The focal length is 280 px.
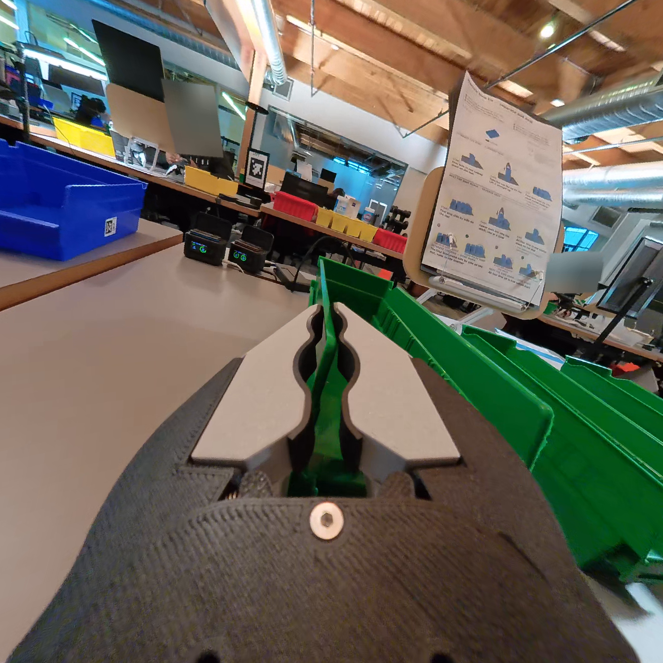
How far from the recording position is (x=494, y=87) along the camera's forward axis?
15.268 ft

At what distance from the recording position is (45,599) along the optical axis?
12.7 centimetres

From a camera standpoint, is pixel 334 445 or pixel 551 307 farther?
pixel 551 307

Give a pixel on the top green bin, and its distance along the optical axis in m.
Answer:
(448, 358), 0.194 m

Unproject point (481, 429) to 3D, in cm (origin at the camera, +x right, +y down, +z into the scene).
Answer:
(3.8, 2.5, 7.1)

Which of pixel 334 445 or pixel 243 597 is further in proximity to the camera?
pixel 334 445

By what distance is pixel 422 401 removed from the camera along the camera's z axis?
7.9cm

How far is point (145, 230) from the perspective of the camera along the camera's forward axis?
639 mm

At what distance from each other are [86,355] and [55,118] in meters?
2.245

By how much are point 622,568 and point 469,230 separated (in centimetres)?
50.8

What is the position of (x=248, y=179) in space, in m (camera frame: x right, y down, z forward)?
(-0.770, -1.410, 2.579)

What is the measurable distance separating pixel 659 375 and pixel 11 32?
34.228 feet

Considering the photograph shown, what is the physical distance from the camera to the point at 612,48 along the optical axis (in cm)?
320.2

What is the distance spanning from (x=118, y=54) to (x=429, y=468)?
210.5cm

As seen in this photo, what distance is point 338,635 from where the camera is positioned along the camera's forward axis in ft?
0.126

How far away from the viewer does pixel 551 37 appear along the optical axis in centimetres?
326.4

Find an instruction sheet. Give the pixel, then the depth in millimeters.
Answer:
(495, 215), 559 millimeters

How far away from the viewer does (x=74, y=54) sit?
4829mm

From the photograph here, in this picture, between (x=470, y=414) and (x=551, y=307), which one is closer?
(x=470, y=414)

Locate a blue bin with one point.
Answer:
(71, 215)
